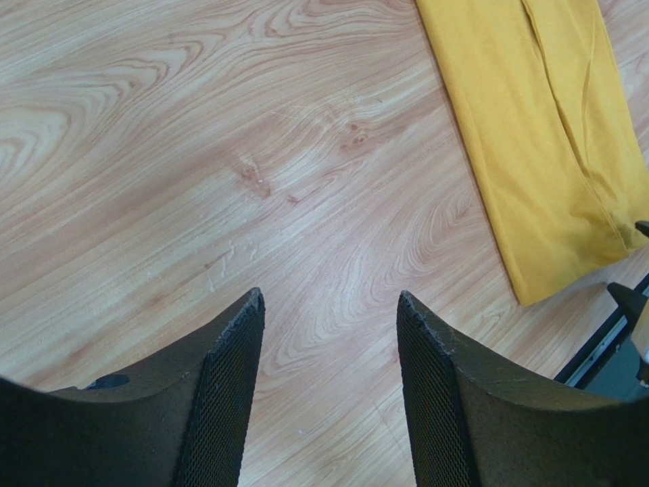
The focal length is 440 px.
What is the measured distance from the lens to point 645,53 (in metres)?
0.48

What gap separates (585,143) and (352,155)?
0.823 feet

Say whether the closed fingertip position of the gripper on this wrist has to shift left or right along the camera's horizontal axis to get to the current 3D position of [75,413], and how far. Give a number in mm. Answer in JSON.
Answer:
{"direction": "left", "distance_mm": 26}

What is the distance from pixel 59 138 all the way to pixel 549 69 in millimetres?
420

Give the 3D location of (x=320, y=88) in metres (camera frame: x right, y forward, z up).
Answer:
(-0.003, 0.338, 0.118)

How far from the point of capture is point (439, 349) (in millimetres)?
94

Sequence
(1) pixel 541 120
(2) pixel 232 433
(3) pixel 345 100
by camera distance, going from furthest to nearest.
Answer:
(1) pixel 541 120 > (3) pixel 345 100 > (2) pixel 232 433

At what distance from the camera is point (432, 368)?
97 millimetres

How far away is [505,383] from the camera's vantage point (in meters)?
0.08

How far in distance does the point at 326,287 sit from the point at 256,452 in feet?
0.40

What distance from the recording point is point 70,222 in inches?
10.59

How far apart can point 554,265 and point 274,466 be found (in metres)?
0.29

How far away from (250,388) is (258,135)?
0.23 metres

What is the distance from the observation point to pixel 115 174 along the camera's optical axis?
281 mm

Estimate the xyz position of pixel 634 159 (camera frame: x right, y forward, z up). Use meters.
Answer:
(0.316, 0.439, 0.086)

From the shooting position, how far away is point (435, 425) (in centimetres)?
9.3

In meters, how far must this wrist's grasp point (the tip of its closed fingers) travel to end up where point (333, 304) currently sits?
0.17

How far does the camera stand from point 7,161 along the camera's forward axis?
0.26m

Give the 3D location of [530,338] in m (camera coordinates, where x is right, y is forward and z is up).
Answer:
(0.182, 0.382, -0.084)

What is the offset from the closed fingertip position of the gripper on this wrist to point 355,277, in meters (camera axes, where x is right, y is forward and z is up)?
(0.022, 0.181, -0.005)

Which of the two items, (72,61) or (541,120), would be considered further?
(541,120)

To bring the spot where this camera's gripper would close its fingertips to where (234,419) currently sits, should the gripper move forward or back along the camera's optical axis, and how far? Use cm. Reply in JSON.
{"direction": "back", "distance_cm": 4.3}

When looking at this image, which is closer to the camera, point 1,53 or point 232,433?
point 232,433

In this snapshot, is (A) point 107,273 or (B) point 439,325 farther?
(A) point 107,273

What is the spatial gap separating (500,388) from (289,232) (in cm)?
25.2

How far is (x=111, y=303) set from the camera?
272 millimetres

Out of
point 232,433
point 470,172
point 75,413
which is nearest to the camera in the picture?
point 75,413
